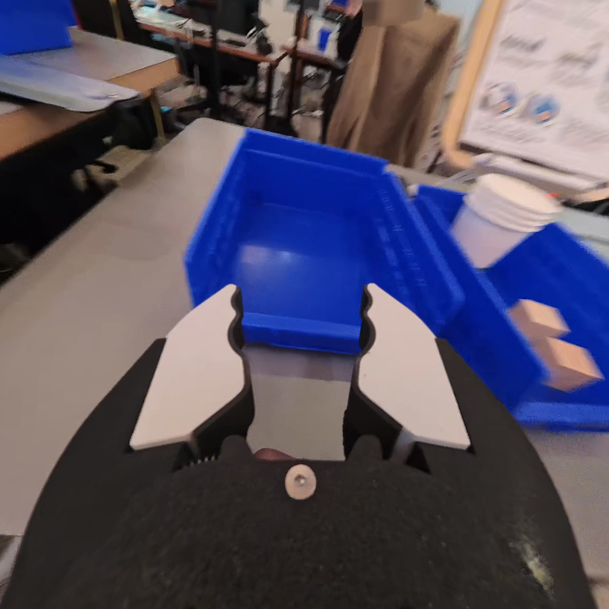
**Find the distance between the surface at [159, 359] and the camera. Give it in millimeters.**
81 millimeters

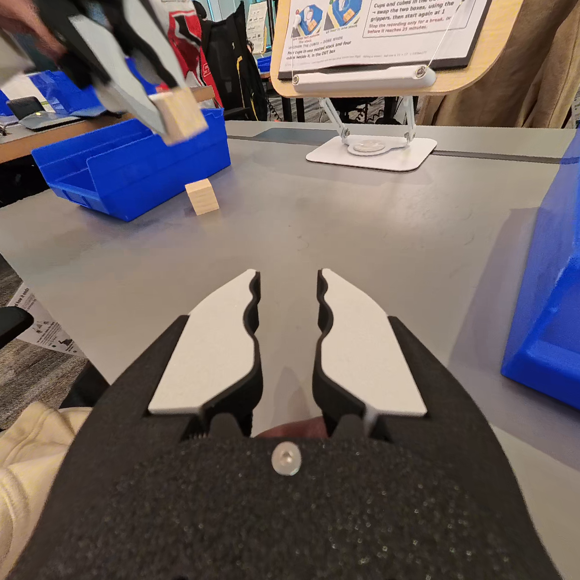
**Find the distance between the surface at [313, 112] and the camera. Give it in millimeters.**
3666 millimeters

